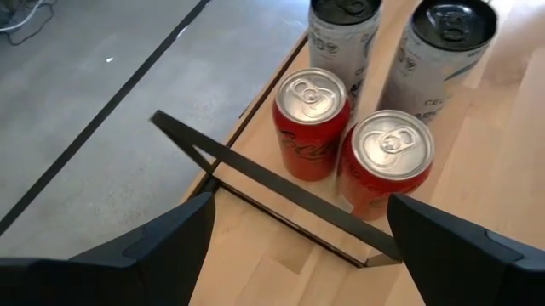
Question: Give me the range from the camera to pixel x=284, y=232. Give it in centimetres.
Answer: approx. 34 cm

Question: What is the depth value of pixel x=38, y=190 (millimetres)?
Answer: approx. 1330 mm

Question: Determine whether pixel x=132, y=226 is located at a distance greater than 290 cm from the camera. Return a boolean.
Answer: false

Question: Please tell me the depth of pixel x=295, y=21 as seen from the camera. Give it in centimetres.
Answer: approx. 162 cm

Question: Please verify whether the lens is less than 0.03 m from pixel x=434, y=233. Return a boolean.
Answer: false

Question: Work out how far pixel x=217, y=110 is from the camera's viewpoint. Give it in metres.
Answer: approx. 1.41 m

